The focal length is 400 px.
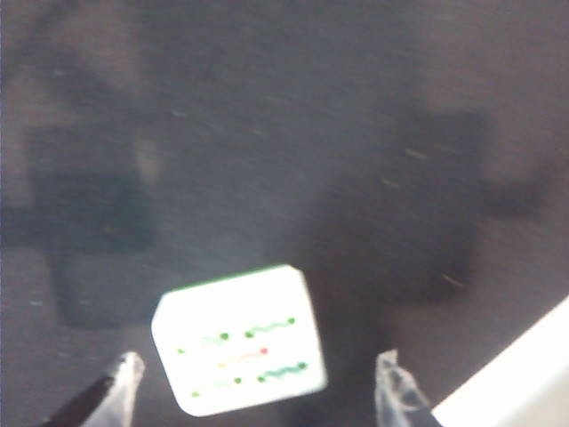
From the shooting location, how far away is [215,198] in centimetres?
12.6

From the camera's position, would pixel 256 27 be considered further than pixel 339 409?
No

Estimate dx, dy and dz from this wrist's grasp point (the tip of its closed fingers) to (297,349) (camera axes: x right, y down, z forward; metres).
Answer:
(0.011, 0.002, 0.024)

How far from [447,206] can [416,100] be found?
0.036 metres

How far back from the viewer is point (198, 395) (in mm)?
121

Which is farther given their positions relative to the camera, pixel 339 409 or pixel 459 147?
pixel 339 409

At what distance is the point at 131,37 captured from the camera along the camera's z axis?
0.367 ft

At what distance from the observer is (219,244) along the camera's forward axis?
0.130 meters

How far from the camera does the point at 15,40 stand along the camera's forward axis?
0.110 metres

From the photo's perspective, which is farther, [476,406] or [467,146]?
[476,406]

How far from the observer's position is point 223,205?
0.127 m

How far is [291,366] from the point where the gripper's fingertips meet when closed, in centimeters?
2.8

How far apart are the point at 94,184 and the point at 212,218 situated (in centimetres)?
3.6

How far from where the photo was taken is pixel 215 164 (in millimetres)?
123

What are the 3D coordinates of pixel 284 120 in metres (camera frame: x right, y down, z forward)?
(-0.002, -0.028, 0.121)

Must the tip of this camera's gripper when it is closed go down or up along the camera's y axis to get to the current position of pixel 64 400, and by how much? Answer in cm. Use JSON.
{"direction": "down", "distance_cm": 2.8}

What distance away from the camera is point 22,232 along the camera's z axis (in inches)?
4.90

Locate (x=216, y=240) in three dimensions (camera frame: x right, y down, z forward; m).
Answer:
(-0.024, 0.008, 0.130)

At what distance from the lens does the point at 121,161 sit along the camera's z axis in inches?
4.75

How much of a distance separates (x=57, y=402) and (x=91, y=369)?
0.019 m

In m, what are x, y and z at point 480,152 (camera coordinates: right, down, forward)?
(0.059, -0.020, 0.128)

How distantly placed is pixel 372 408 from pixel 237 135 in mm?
113

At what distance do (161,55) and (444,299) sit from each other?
0.120 meters

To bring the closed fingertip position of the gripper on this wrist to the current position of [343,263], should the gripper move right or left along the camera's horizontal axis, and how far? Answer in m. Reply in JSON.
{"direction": "right", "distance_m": 0.027}

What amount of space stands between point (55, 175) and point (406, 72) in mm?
108
